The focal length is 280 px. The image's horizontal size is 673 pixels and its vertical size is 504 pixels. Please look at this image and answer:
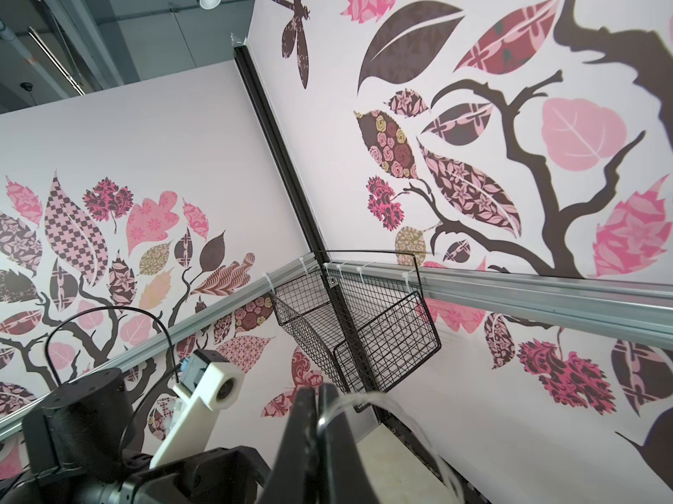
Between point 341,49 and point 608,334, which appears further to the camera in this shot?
point 341,49

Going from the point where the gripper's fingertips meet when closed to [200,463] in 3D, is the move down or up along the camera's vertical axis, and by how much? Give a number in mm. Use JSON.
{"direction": "down", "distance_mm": 114}

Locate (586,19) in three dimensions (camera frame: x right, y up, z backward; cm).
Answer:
(16.7, 14.5, -19.6)

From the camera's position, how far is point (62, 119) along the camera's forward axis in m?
0.514

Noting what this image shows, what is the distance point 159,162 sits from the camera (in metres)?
0.587

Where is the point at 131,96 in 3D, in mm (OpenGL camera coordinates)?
(-437, 308, -560)

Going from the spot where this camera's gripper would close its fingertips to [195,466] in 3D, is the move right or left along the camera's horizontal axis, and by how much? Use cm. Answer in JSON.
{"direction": "left", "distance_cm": 10.8}

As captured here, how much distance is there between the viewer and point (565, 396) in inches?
13.64

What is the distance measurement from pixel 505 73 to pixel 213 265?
609mm

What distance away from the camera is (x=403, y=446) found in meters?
0.686

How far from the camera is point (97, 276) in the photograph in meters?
0.548

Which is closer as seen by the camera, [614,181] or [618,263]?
[614,181]

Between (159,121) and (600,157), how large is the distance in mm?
716

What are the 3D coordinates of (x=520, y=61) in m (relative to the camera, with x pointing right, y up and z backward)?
(0.147, 0.144, -0.234)

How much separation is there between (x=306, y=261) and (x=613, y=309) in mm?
552

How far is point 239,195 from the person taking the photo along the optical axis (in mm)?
660

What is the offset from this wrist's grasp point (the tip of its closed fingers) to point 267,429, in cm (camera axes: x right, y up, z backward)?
(-16.8, -36.2, -60.6)

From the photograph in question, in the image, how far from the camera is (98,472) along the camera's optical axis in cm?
23.6

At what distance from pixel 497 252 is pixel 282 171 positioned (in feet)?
1.654

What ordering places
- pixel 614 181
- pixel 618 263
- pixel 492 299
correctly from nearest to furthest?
pixel 614 181
pixel 618 263
pixel 492 299

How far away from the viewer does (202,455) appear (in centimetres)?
24.3

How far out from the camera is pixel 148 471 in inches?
8.67

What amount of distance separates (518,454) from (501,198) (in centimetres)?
37.5

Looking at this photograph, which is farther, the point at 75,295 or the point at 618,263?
the point at 75,295

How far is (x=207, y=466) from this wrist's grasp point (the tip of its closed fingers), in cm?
21.1

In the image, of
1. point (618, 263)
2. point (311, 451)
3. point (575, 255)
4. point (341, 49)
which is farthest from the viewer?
point (341, 49)

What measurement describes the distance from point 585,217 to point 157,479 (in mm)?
392
